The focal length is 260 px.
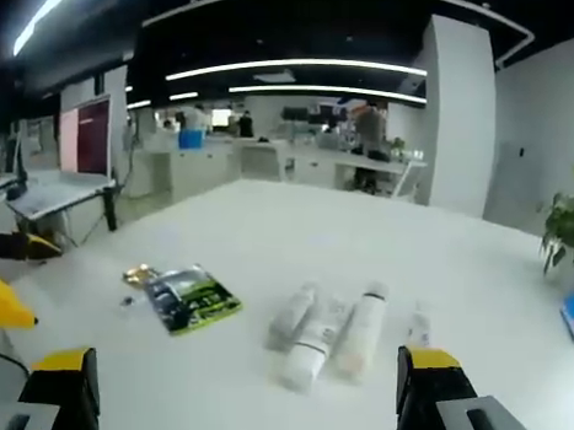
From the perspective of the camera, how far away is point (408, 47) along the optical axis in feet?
10.857

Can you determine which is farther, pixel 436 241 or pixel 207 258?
pixel 436 241

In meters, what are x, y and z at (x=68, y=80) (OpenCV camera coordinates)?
(-0.557, -0.386, 0.444)

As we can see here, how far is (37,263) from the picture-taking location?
389mm

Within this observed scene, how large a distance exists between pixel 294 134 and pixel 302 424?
5.297 meters

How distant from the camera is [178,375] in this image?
0.235m

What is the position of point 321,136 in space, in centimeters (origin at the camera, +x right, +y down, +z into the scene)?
(50.6, -110.1, 357.3)

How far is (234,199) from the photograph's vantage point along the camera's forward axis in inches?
37.33

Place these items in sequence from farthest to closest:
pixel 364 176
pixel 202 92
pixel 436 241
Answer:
pixel 202 92 > pixel 364 176 > pixel 436 241

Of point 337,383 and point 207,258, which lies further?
point 207,258

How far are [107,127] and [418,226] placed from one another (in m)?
0.967

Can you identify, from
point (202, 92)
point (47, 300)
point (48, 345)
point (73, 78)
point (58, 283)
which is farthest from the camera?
point (202, 92)

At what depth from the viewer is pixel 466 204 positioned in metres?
2.376

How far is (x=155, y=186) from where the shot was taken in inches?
135.73

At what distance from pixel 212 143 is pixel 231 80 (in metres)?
2.211

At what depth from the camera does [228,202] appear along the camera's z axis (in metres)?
0.903

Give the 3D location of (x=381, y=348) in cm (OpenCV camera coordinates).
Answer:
(13.3, 17.3, 30.2)

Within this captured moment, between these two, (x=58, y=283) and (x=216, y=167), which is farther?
(x=216, y=167)

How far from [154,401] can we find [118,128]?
15.049 feet

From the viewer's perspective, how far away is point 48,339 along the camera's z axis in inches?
8.63

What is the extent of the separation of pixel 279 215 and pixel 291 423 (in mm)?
631

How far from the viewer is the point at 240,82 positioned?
480.3 centimetres

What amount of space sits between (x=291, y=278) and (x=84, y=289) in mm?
384
